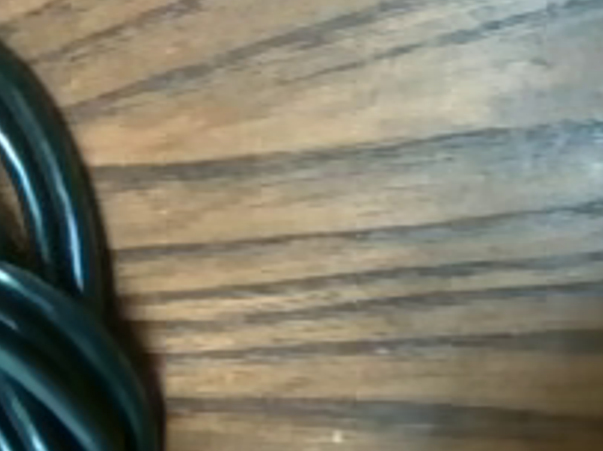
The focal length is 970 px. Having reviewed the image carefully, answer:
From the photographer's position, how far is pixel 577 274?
0.104 metres

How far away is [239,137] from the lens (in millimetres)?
119

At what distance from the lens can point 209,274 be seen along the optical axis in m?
0.124

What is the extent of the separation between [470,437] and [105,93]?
6.3 centimetres

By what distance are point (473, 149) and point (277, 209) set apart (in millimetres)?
25

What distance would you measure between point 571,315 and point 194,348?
0.156 feet

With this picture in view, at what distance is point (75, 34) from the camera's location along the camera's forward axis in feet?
0.415

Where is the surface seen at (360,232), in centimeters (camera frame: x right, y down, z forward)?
(0.6, 0.1, 11.4)

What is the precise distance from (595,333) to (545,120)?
0.89 inches

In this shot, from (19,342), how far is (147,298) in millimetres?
18

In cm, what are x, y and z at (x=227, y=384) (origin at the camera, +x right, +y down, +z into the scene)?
(-1.0, 2.1, 12.5)

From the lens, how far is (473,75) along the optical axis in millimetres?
106

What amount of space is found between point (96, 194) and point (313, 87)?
35 mm

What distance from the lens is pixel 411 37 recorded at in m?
0.108

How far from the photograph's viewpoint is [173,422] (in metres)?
0.130

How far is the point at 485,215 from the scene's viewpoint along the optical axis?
0.107 meters

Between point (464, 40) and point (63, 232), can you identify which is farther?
point (63, 232)

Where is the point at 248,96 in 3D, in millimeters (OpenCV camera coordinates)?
(-7, -16, 117)

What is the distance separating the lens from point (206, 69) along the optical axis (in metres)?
0.119
